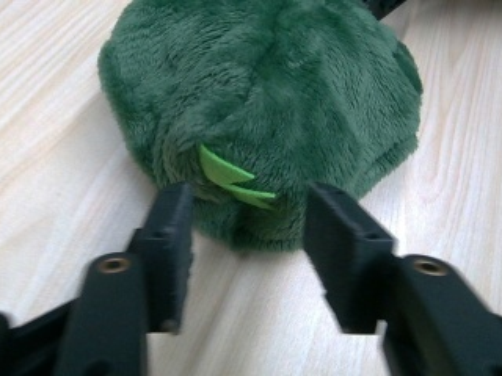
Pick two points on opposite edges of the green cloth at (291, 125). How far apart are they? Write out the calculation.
True size ≈ 13.0 cm
Edges: (121, 125), (416, 125)
Size in pixels = 416 − 121 = 295 px
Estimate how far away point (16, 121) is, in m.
0.18
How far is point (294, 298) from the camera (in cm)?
15.2
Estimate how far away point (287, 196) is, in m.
0.13
